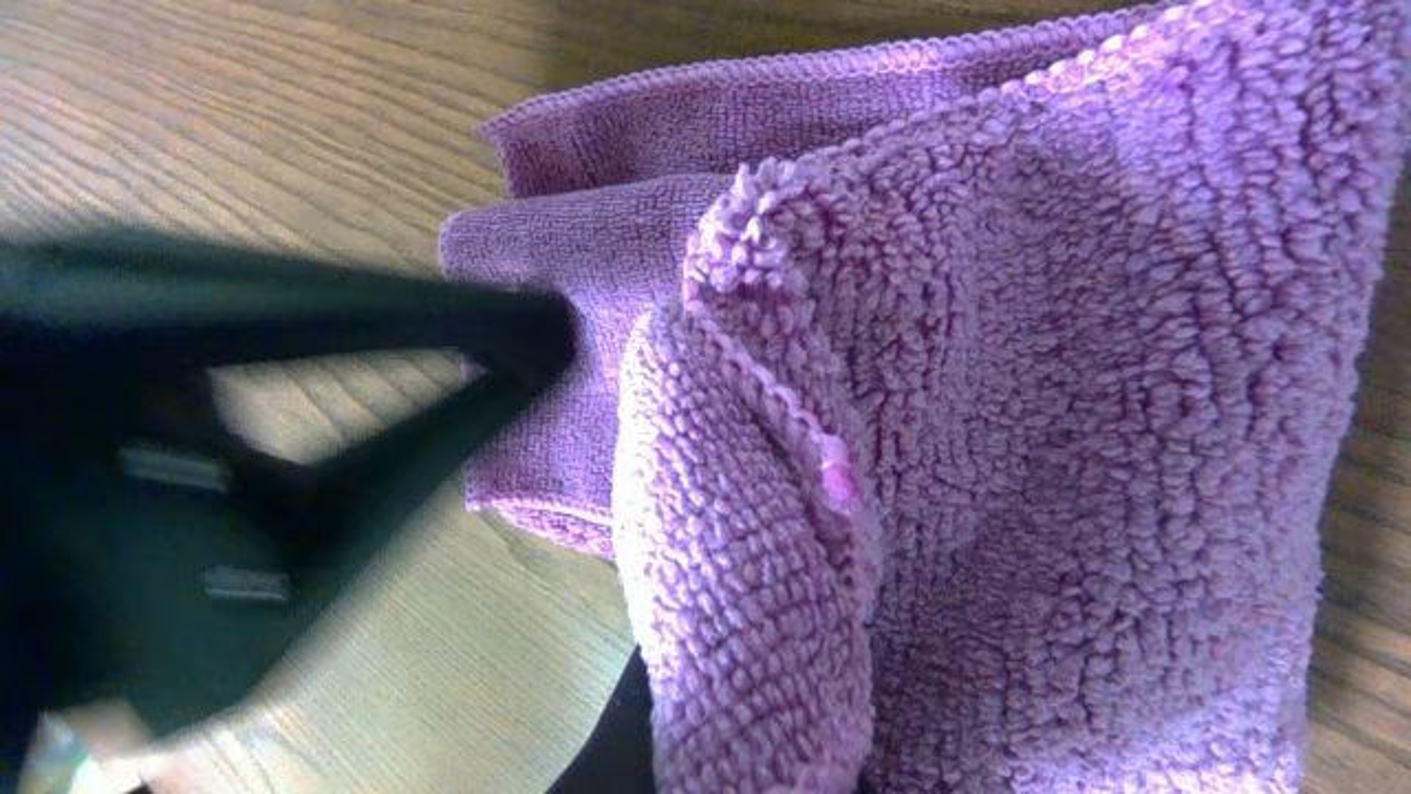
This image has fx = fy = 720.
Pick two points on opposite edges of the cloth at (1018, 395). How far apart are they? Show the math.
Actual size ≈ 9.5 cm
Endpoints: (618, 395), (1350, 395)
Apparent size = 1350 - 618 = 732 px
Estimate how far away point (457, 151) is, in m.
0.20
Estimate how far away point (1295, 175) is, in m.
0.09
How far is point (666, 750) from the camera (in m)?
0.06
